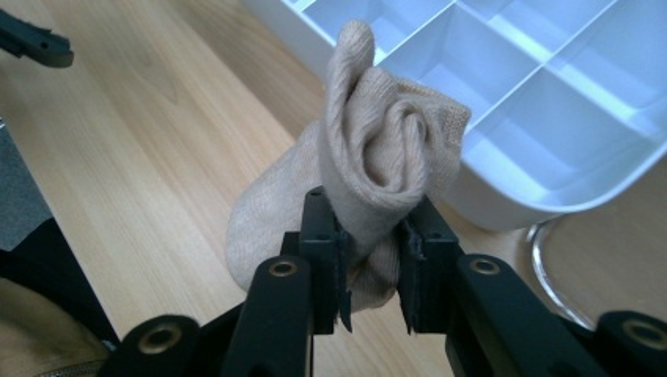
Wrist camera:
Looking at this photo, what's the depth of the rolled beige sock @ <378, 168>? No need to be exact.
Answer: 8 cm or so.
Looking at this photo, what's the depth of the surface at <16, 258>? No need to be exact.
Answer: 33 cm or so.
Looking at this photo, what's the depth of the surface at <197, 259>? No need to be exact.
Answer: 23 cm or so.
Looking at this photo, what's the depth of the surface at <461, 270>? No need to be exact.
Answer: 7 cm or so.
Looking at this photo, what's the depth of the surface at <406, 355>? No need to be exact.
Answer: 20 cm or so.
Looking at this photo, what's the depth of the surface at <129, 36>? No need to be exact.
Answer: 30 cm or so.
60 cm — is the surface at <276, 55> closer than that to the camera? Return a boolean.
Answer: True
